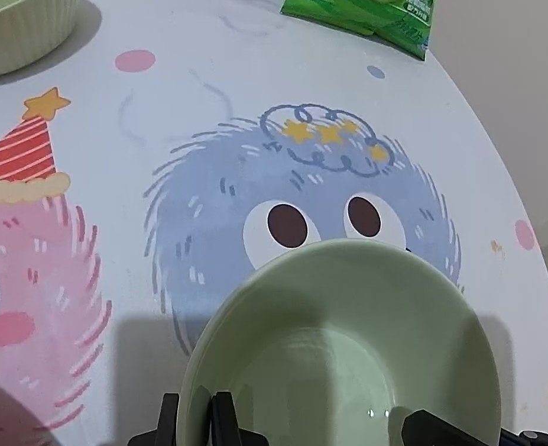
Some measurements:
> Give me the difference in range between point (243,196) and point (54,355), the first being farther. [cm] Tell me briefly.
Depth-wise, point (243,196) exceeds point (54,355) by 5 cm.
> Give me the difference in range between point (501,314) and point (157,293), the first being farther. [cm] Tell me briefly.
Depth-wise, point (501,314) exceeds point (157,293) by 5 cm.
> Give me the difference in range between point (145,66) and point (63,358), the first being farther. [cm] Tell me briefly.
Depth-wise, point (145,66) exceeds point (63,358) by 8 cm.
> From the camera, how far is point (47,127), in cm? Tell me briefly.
Point (47,127) sits 17 cm from the camera.
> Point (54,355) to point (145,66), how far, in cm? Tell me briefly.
In the real scene, point (54,355) and point (145,66) are separated by 17 cm, point to point.
